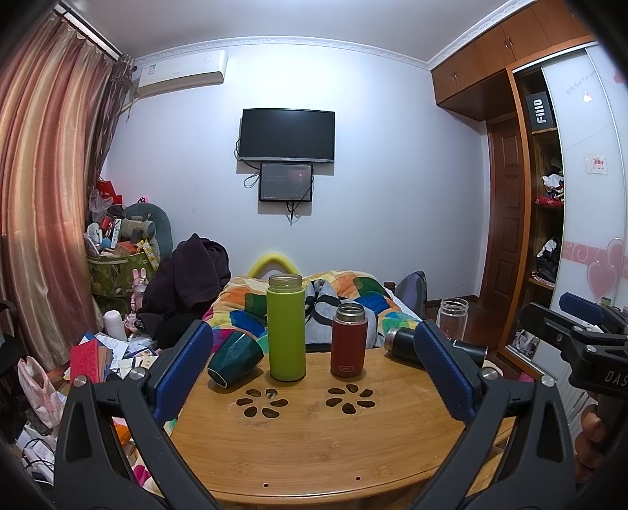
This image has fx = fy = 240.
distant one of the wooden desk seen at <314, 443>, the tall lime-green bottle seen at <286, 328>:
tall lime-green bottle
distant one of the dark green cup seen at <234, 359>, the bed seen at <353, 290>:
bed
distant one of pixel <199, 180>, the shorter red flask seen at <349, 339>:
pixel <199, 180>
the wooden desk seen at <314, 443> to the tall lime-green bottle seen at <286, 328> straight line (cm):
18.4
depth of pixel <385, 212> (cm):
198.2
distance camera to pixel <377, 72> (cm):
173.9
